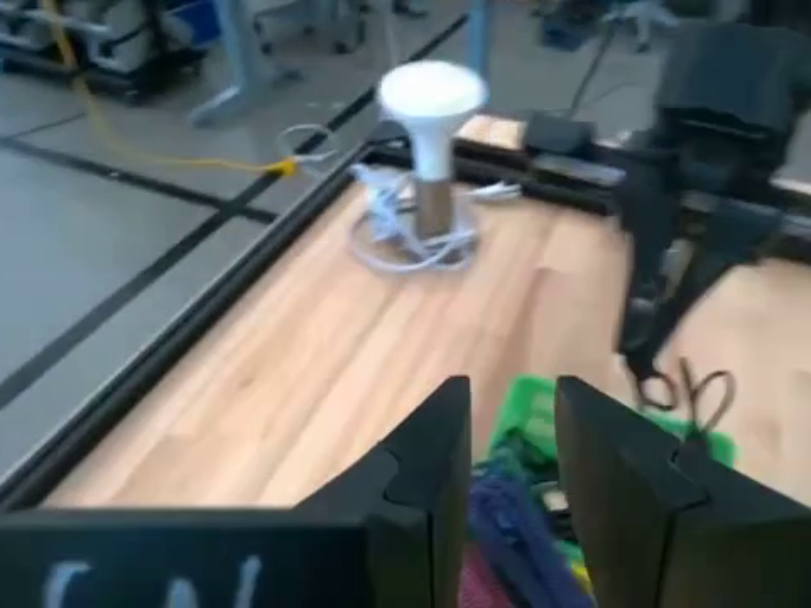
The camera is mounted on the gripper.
Prompt: What distance separates the white lamp at 435,93 from the camera?
Response: That's 46.6 centimetres.

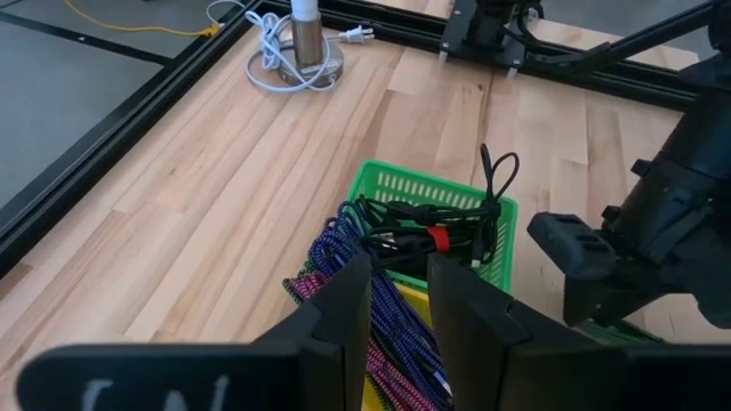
Prompt: What distance separates the green plastic basket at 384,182 from the camera?
Response: That's 37.3 centimetres.

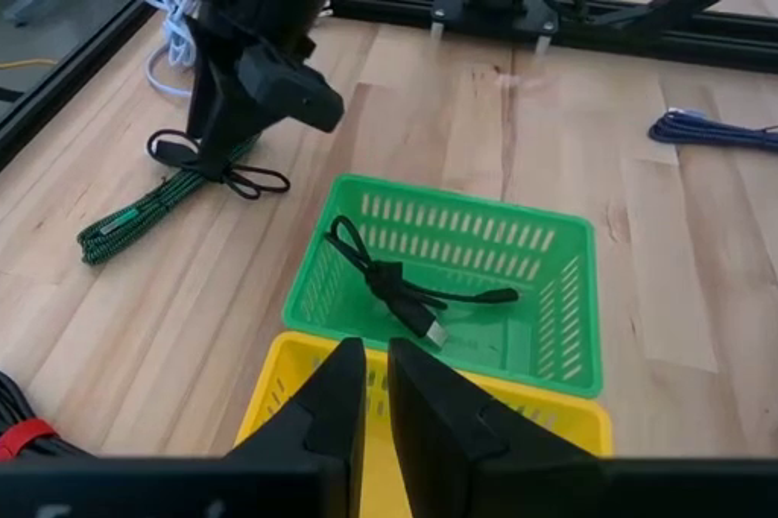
Prompt: What distance separates the yellow basket at 567,415 from the camera?
Response: That's 21.8 centimetres.

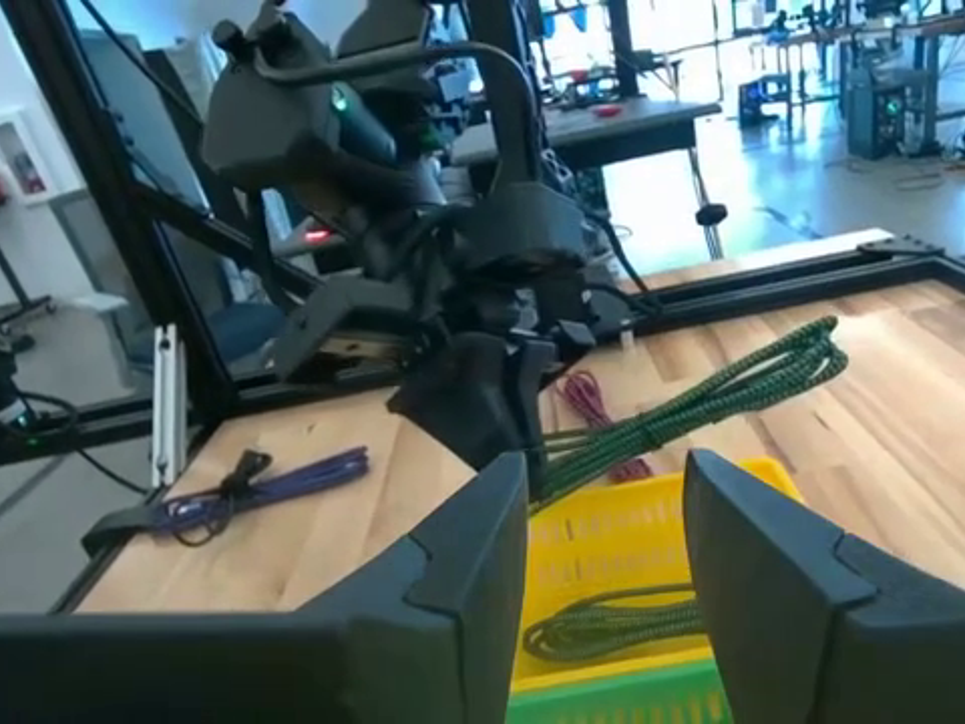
Prompt: What distance separates the green basket at 672,694 from the camera?
Response: That's 23.4 centimetres.

